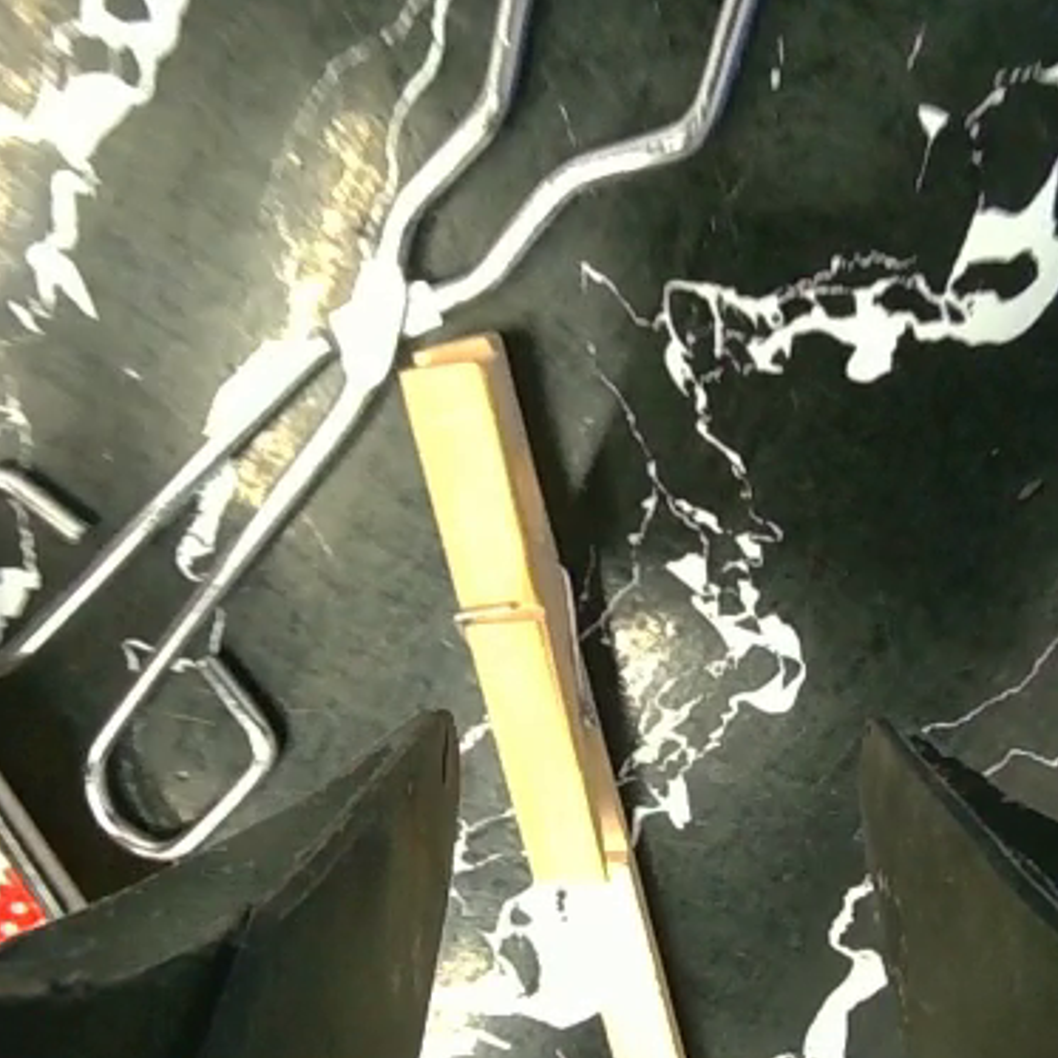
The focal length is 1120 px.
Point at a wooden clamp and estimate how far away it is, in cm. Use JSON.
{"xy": [517, 605], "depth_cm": 17.0}
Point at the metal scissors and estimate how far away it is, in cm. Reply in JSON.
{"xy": [355, 330], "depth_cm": 17.6}
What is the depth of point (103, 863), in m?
0.224
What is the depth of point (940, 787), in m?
0.111
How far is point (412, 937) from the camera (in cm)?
12.0
